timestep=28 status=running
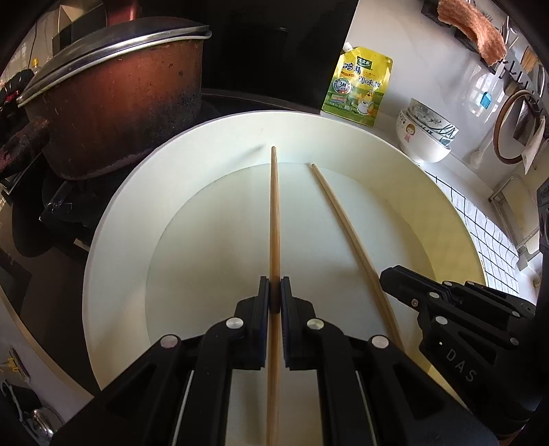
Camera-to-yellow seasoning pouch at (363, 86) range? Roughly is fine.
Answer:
33cm
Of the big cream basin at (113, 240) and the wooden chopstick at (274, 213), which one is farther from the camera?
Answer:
the wooden chopstick
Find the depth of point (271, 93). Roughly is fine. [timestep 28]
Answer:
34cm
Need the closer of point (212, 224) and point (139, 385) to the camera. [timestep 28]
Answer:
point (139, 385)
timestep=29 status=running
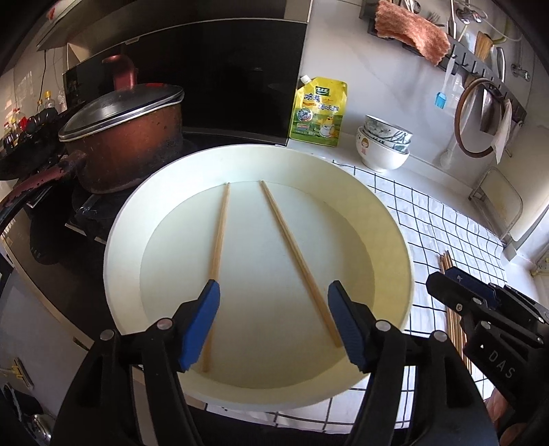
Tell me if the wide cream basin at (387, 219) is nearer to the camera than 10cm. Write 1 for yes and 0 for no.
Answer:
0
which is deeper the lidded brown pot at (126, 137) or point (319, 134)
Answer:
point (319, 134)
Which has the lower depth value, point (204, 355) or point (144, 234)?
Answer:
point (204, 355)
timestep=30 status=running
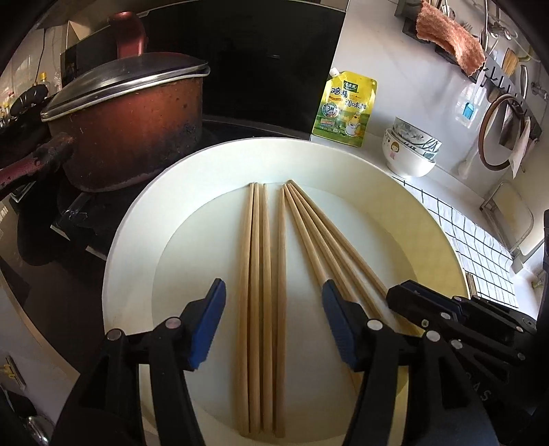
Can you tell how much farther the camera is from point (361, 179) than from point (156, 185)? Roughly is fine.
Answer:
9cm
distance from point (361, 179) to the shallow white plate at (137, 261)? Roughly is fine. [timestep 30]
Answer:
24cm
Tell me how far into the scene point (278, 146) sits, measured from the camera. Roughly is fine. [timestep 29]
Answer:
27cm
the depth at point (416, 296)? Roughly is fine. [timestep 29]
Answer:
23cm
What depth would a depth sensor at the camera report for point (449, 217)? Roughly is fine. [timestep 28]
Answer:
16cm
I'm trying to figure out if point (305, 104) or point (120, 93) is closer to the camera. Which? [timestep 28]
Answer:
point (120, 93)
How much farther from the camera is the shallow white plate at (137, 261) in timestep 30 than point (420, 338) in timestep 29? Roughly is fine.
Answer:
6cm
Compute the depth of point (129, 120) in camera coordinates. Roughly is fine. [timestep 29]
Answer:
16cm
